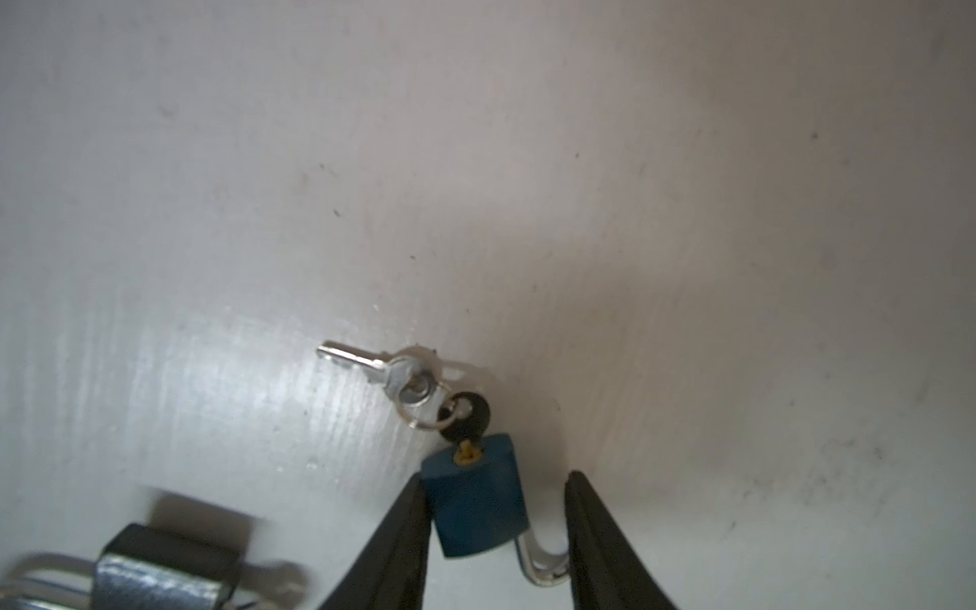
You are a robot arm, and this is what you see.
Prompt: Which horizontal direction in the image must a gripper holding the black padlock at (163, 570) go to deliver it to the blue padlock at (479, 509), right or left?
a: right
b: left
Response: a

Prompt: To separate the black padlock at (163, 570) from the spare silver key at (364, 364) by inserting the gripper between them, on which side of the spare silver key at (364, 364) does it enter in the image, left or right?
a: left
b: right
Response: a

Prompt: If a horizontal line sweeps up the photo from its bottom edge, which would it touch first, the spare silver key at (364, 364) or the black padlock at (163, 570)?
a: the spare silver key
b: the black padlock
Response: b

